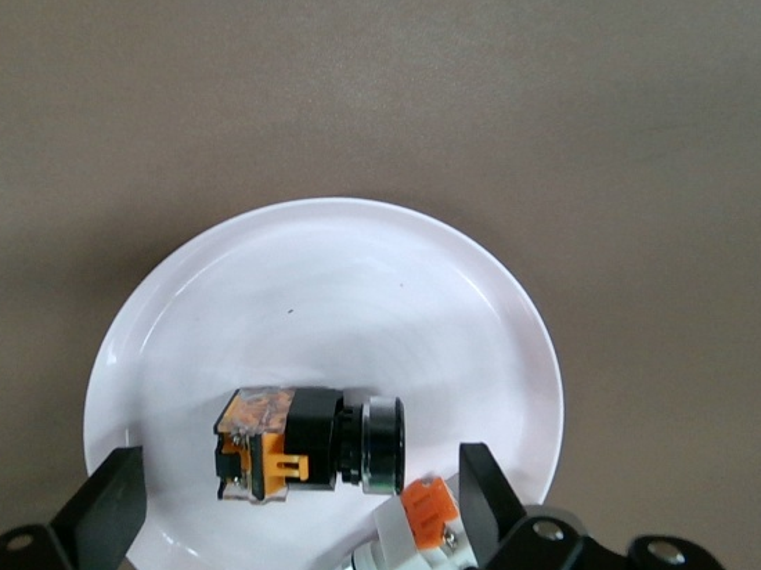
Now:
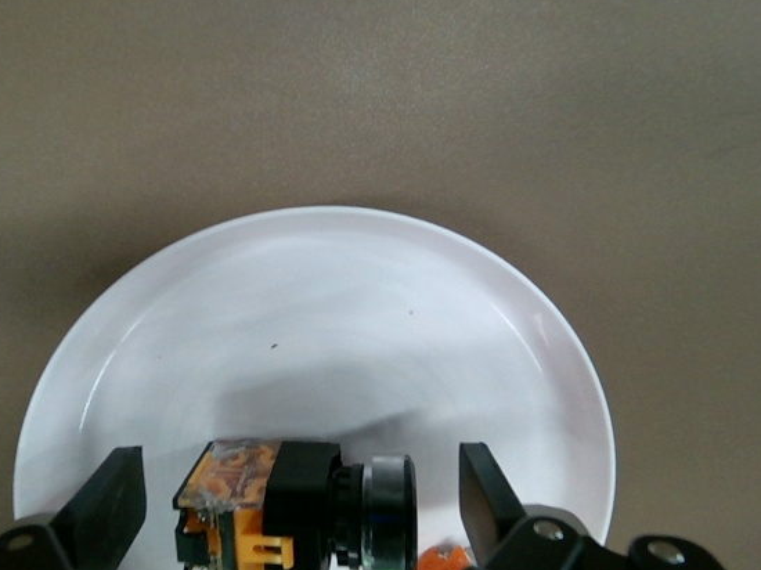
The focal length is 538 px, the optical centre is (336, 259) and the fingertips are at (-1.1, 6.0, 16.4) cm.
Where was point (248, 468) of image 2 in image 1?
[270, 406]
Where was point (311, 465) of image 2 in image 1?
[321, 404]
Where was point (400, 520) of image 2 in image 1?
[392, 446]
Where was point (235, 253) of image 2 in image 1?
[260, 236]
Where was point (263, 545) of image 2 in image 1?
[284, 462]
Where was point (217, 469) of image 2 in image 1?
[246, 407]
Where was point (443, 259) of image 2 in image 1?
[428, 242]
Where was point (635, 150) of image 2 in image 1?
[583, 156]
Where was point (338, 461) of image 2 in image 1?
[342, 403]
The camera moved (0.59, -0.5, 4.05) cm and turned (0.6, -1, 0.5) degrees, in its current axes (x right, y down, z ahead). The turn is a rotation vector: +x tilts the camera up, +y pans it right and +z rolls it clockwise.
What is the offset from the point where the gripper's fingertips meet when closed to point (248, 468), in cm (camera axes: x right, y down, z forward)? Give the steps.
Same point in image 1: (270, 406)
Lens distortion: small
With the camera's turn undone = (270, 406) rotated by (-0.6, 1, -0.5) degrees = (281, 412)
Shift in y = 412 - 468 = -56 px
Pixels from centre = 412 - 259 = 153 px
Depth = (focal length * move down - pixels from centre * move ahead) / shift = (538 * (-0.5) - 153 * 4.05) / (-56) = (-269 - 619.65) / (-56) = -888.65 / (-56) = 15.9 cm
Right of the camera = (x - centre x) * depth / focal length = (248 - 336) * 15.9 / 538 = -2.6 cm
Down from the camera = (y - centre y) * depth / focal length = (468 - 259) * 15.9 / 538 = 6.2 cm
From the fingertips = (right, down, depth) - fingertips = (-2.6, 6.2, 15.9) - (-1.1, 6.0, 16.4) = (-1.5, 0.2, -0.5) cm
Would the fingertips close on that exact spot? yes
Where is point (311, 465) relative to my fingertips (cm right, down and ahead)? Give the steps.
Same point in image 1: (321, 404)
Lens distortion: small
With the camera's turn undone = (321, 404) rotated by (-0.6, 1, -0.5) degrees = (332, 410)
Shift in y = 410 - 465 = -55 px
Pixels from centre = 410 - 259 = 151 px
Depth = (focal length * move down - pixels from centre * move ahead) / shift = (538 * (-0.5) - 151 * 4.05) / (-55) = (-269 - 611.55) / (-55) = -880.55 / (-55) = 16.0 cm
Right of the camera = (x - centre x) * depth / focal length = (311 - 336) * 16.0 / 538 = -0.7 cm
Down from the camera = (y - centre y) * depth / focal length = (465 - 259) * 16.0 / 538 = 6.1 cm
From the fingertips = (right, down, depth) - fingertips = (-0.7, 6.1, 16.0) - (-1.1, 6.0, 16.4) = (0.4, 0.1, -0.4) cm
Would the fingertips close on that exact spot? yes
